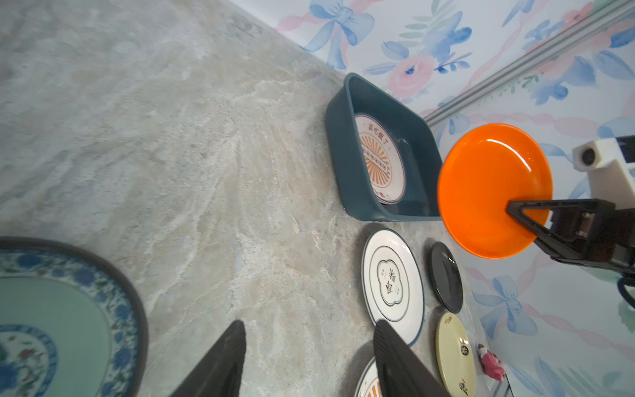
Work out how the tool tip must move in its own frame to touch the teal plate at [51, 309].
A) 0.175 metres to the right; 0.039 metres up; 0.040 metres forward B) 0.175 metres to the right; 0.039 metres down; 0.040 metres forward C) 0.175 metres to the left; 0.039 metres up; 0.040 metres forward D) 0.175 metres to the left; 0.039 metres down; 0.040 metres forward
D
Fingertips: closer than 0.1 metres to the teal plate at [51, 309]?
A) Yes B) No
B
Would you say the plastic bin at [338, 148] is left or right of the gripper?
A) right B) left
A
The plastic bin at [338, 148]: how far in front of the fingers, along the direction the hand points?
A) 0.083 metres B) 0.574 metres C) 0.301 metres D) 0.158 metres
C
